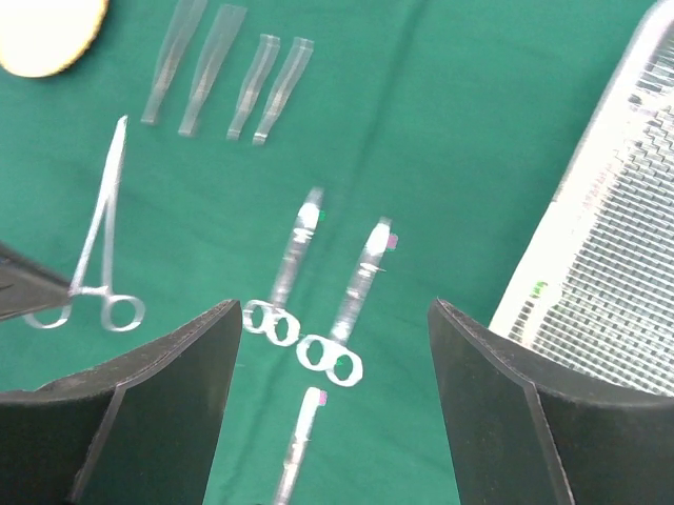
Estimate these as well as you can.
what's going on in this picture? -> a green cloth is laid out with shiny metal instruments, a perforated tray or basket on the right and a round pale object in the top left corner, with dark gripper parts in view.
Where along the depth axis is the thin steel forceps at pixel x=100, y=237, counting from the camera? -> About 43.7 cm.
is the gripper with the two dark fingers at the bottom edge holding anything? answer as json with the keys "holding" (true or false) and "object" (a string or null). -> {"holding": false, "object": null}
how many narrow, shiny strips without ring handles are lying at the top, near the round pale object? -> there are four of them.
What depth does the camera see the spot at pixel x=412, y=308 at? -> About 31.4 cm.
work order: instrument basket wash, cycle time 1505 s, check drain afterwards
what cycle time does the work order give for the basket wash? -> the cycle time is 1505 s.
